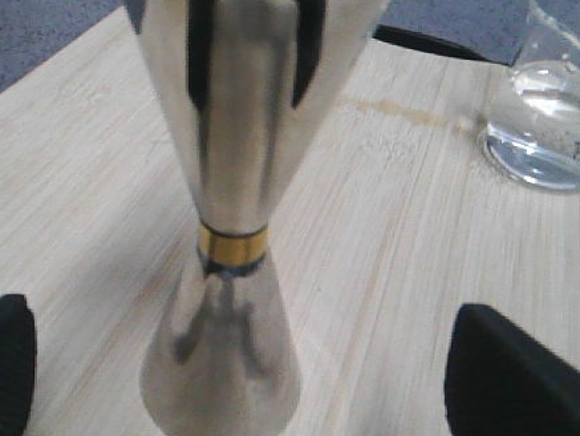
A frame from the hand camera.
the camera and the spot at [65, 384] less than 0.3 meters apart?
yep
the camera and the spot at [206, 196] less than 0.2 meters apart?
yep
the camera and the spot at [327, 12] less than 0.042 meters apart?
nope
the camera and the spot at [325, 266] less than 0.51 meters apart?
yep
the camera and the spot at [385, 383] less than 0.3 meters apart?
yep
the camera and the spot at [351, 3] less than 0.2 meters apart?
yep
